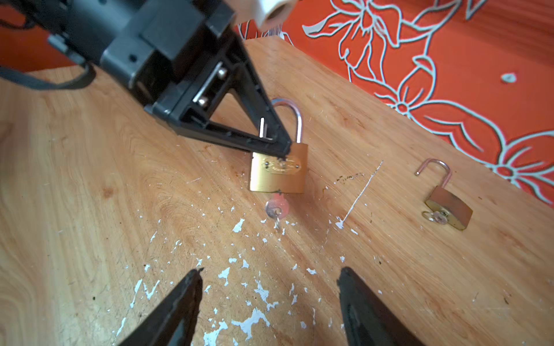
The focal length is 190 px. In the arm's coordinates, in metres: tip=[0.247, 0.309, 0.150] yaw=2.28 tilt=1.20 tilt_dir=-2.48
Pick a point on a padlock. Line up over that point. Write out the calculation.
Padlock: pixel (278, 176)
Going straight down, the gripper lands at: (251, 317)
Gap right in the image ~ 0.010 m
Gap up in the image ~ 0.070 m
Image right, in the arm's axes = (cos(yaw), sin(yaw)) = (cos(2.28), sin(2.28)) = (-0.651, 0.759)
Image up, in the arm's axes = (-sin(yaw), cos(yaw)) = (-0.759, -0.651)
Move = gap right * image right + gap up * image up = 0.010 * (-0.651, 0.759) + 0.070 * (-0.759, -0.651) = (-0.060, -0.038) m
Target = tip + move = (0.247, 0.309) + (-0.060, -0.038) = (0.187, 0.271) m
Distance to move = sqrt((-0.060)**2 + (-0.038)**2) = 0.071 m
Lined up before the move (within 0.02 m)? 0.071 >= 0.02, so no
